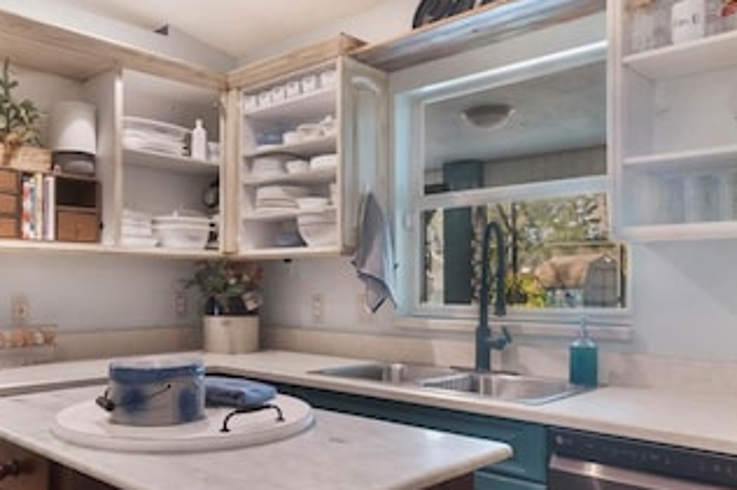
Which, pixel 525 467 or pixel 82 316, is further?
pixel 82 316

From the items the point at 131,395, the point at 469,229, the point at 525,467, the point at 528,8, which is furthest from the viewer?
the point at 469,229

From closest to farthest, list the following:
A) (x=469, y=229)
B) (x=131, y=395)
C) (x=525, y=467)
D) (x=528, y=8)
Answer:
(x=131, y=395) → (x=525, y=467) → (x=528, y=8) → (x=469, y=229)

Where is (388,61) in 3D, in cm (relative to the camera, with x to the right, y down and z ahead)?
(7, -81, 306)

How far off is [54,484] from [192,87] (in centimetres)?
235

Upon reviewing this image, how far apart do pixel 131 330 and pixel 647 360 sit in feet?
7.53

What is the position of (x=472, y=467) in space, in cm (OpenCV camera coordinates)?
(18, 40, 118)

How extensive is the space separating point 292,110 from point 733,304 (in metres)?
1.96

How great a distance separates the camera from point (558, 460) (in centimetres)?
181

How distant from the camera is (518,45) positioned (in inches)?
109

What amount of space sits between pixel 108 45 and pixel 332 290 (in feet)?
5.00

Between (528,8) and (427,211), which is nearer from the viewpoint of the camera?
(528,8)

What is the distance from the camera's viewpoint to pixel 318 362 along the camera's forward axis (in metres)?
2.93

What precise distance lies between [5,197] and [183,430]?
1.86 meters

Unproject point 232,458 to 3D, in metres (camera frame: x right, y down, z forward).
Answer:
(-0.24, 0.38, 1.12)

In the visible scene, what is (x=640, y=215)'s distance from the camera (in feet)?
7.16

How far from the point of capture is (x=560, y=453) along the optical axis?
181 centimetres

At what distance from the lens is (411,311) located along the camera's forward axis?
10.0 ft

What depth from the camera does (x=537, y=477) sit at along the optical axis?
1.84 meters

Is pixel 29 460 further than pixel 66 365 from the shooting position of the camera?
No

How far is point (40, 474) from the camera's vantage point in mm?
1250

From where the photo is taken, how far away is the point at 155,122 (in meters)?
3.07

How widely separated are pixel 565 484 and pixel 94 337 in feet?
7.30
